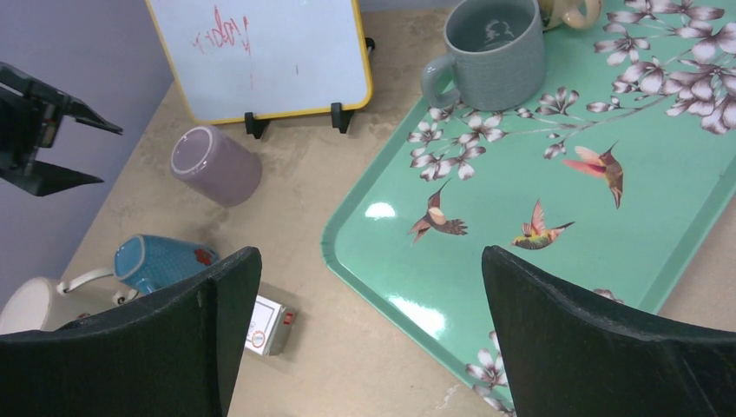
**Determine the length of the mug. Use cm. Number only.**
11.4

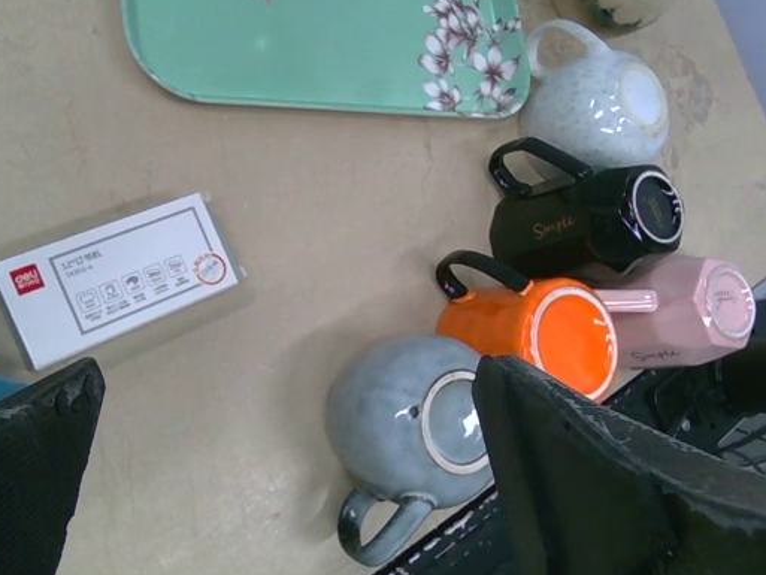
**Determine the length of the white box. Use cm. Number only.**
11.1

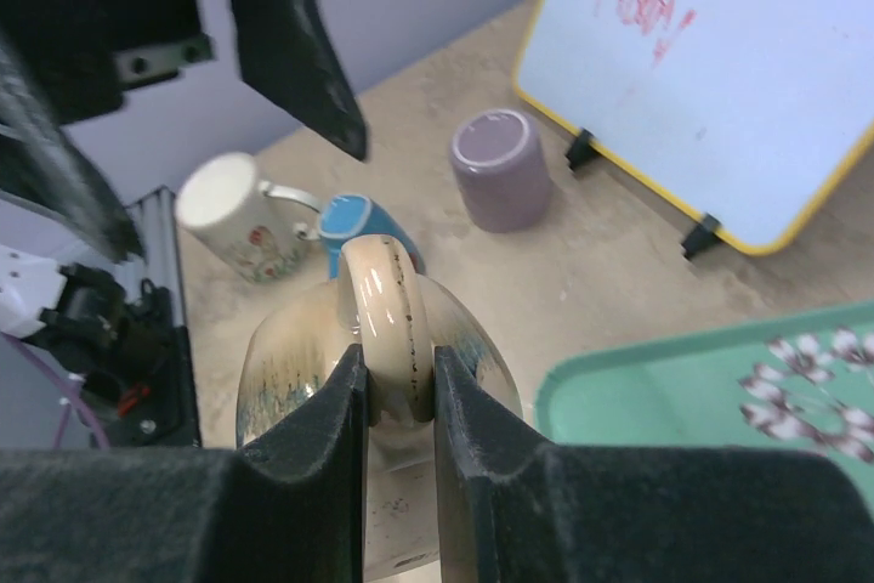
**Determine the length of the purple cup. Use cm. Number only.**
11.3

